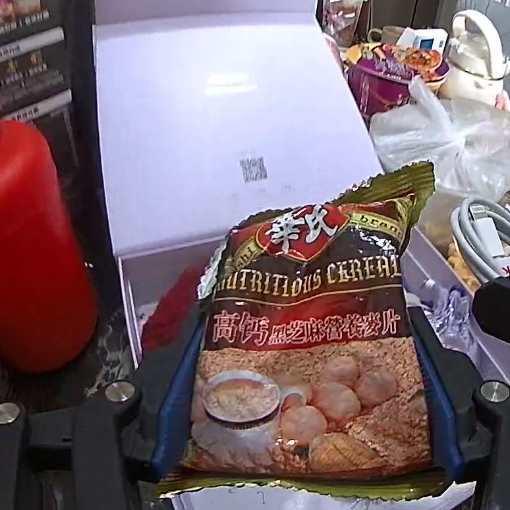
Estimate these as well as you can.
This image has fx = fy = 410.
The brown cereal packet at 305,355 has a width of 4.8cm.
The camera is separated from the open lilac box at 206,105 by 31.1cm.
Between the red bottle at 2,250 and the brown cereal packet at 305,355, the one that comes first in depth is the brown cereal packet.
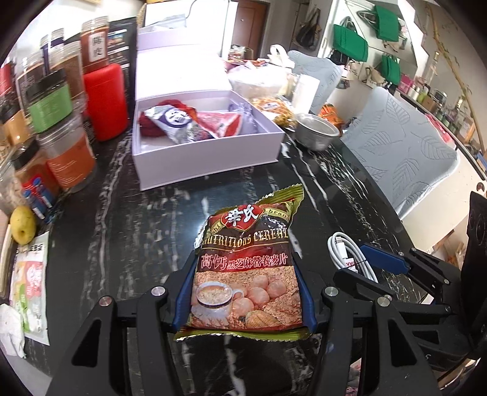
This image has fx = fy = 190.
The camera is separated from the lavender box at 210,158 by 24.8cm.
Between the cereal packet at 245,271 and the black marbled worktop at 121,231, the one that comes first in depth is the cereal packet.
